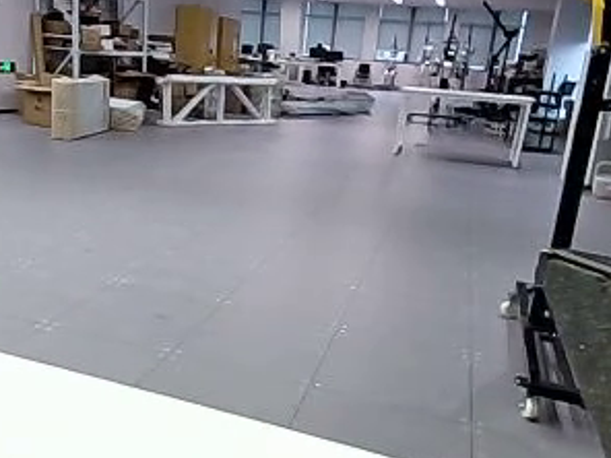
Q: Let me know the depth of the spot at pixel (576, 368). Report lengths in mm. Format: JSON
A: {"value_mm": 94}
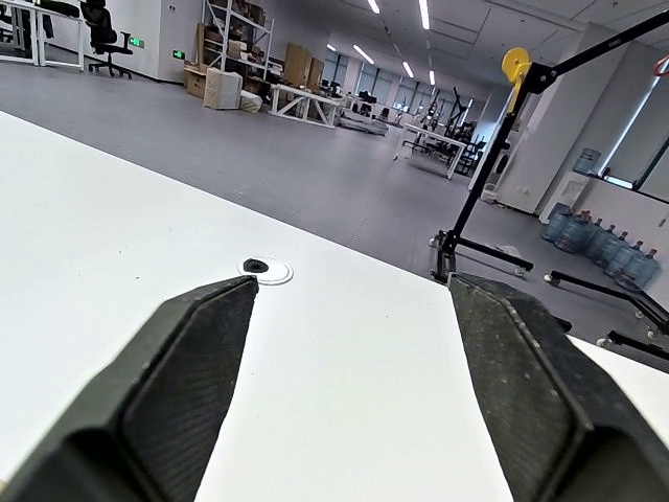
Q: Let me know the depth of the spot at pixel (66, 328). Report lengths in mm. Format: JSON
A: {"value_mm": 215}
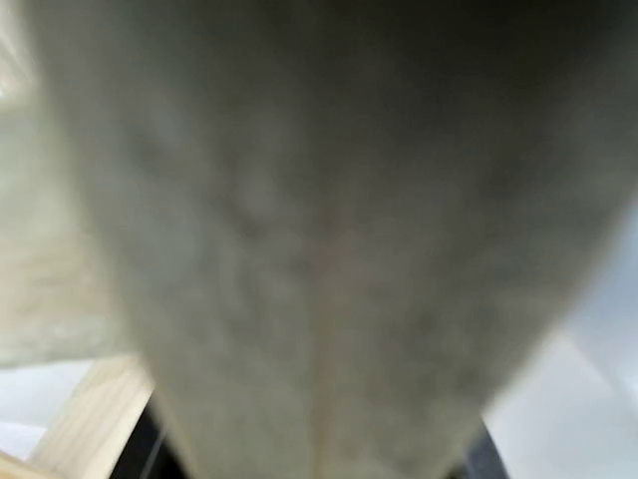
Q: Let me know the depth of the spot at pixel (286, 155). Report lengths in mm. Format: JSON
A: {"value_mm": 82}
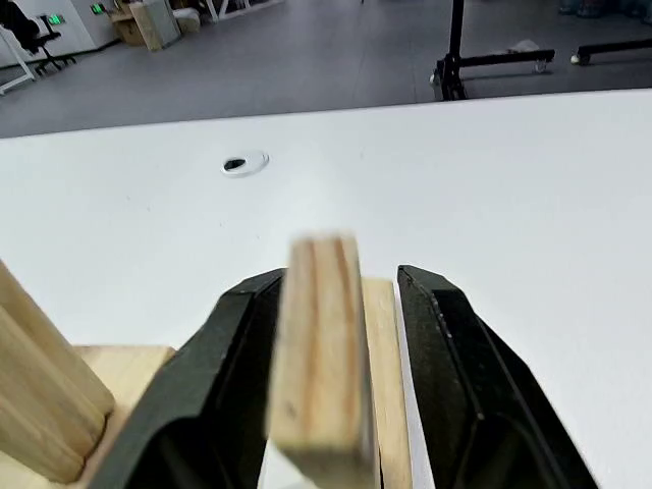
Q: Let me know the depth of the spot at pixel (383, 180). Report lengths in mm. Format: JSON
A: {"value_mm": 308}
